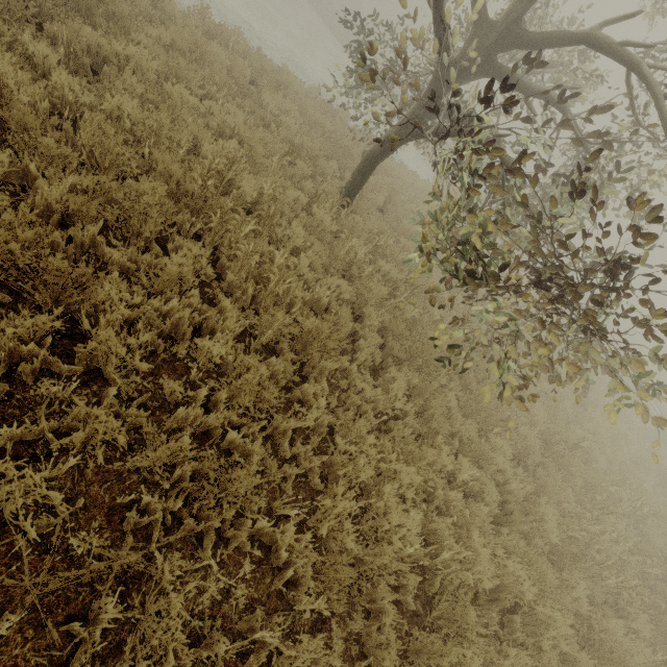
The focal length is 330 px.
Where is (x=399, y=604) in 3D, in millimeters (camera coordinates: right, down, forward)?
(714, 2930, 3600)

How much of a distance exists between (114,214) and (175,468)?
9.58 feet

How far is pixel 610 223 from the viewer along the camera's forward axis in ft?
10.5

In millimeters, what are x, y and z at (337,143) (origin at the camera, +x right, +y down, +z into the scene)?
(115, -6006, 10531)

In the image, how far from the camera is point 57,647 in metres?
2.07

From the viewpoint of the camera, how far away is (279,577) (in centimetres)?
293

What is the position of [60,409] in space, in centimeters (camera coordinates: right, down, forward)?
(-225, 62, 276)

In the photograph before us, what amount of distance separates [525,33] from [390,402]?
6306 millimetres

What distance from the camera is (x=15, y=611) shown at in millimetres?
2055

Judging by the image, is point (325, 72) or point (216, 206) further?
point (325, 72)

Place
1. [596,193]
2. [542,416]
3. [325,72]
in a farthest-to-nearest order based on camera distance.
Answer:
[325,72], [542,416], [596,193]

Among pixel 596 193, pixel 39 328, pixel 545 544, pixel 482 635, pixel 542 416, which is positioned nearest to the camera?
pixel 39 328

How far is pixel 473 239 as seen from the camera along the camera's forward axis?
4.06m

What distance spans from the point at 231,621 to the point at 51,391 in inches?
92.8

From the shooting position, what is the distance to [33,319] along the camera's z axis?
2.55 m

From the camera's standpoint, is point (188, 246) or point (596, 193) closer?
point (596, 193)

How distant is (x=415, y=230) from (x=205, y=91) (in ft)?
20.8

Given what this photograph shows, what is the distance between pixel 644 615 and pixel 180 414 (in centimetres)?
794

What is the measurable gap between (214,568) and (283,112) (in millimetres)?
10753

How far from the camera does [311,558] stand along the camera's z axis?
2.92m

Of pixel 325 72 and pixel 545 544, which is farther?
pixel 325 72

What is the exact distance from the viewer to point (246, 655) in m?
2.60

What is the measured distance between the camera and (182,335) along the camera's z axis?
143 inches
